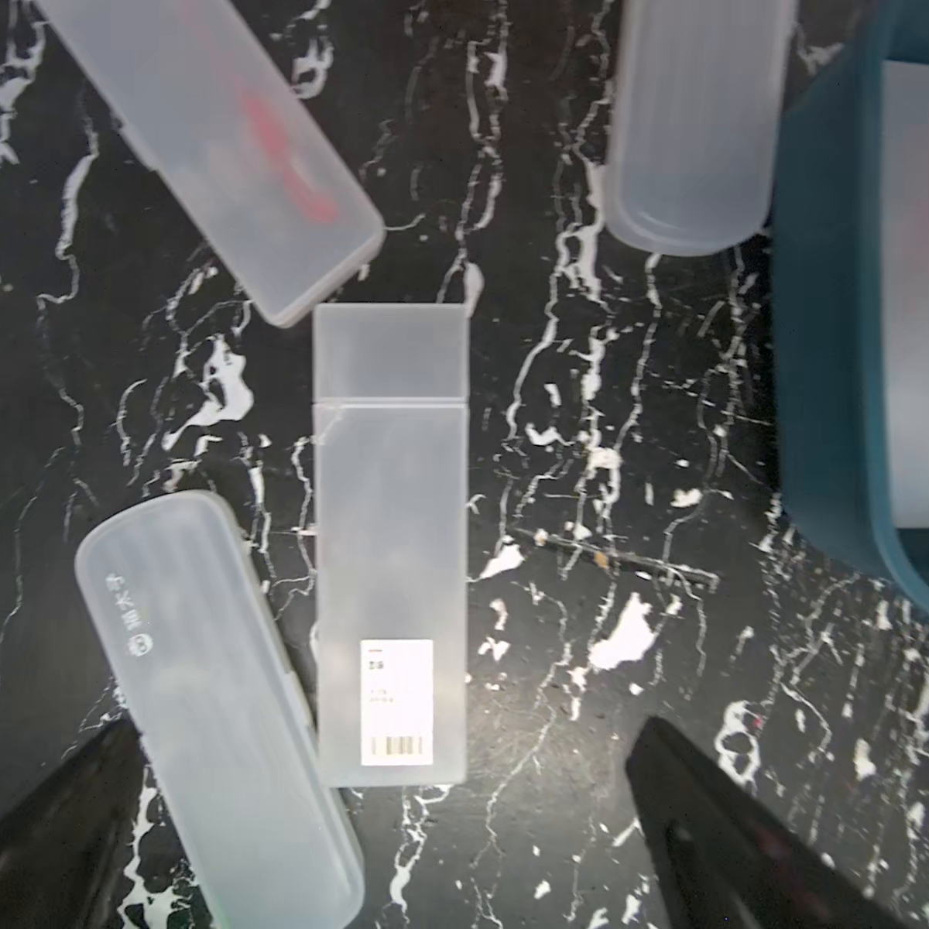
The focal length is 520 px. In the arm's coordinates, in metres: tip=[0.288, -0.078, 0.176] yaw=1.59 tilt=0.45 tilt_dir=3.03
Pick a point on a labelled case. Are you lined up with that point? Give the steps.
Labelled case: at (389, 546)
Where the gripper would land: (371, 563)
Error right in the picture ≈ 0.008 m
Error up in the picture ≈ 0.007 m
Picture right, in the arm's axes = (cos(yaw), sin(yaw)) = (cos(1.59), sin(1.59)) = (-0.019, 1.000)
Picture up, in the arm's axes = (-sin(yaw), cos(yaw)) = (-1.000, -0.019)
Move = error right × picture right + error up × picture up = 0.008 × (-0.019, 1.000) + 0.007 × (-1.000, -0.019) = (-0.007, 0.008) m
Target = tip + move = (0.288, -0.078) + (-0.007, 0.008) = (0.281, -0.070) m
Distance to move = √((-0.007)² + 0.008²) = 0.011 m
Lined up (within 0.02 m)? 0.011 < 0.02, so yes
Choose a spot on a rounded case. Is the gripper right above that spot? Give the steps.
Rounded case: at (210, 700)
Where the gripper would land: (371, 563)
Error right in the picture ≈ -0.076 m
Error up in the picture ≈ -0.063 m
Picture right, in the arm's axes = (cos(yaw), sin(yaw)) = (cos(1.59), sin(1.59)) = (-0.019, 1.000)
Picture up, in the arm's axes = (-sin(yaw), cos(yaw)) = (-1.000, -0.019)
Move = error right × picture right + error up × picture up = -0.076 × (-0.019, 1.000) + (-0.063) × (-1.000, -0.019) = (0.064, -0.075) m
Target = tip + move = (0.288, -0.078) + (0.064, -0.075) = (0.352, -0.153) m
Distance to move = √(0.064² + (-0.075)²) = 0.099 m
Lined up (within 0.02 m)? 0.099 ≥ 0.02, so no
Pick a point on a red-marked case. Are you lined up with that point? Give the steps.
Red-marked case: at (221, 144)
Where the gripper would land: (371, 563)
Error right in the picture ≈ -0.066 m
Error up in the picture ≈ 0.174 m
Picture right, in the arm's axes = (cos(yaw), sin(yaw)) = (cos(1.59), sin(1.59)) = (-0.019, 1.000)
Picture up, in the arm's axes = (-sin(yaw), cos(yaw)) = (-1.000, -0.019)
Move = error right × picture right + error up × picture up = -0.066 × (-0.019, 1.000) + 0.174 × (-1.000, -0.019) = (-0.173, -0.069) m
Target = tip + move = (0.288, -0.078) + (-0.173, -0.069) = (0.115, -0.147) m
Distance to move = √((-0.173)² + (-0.069)²) = 0.186 m
Lined up (within 0.02 m)? 0.186 ≥ 0.02, so no
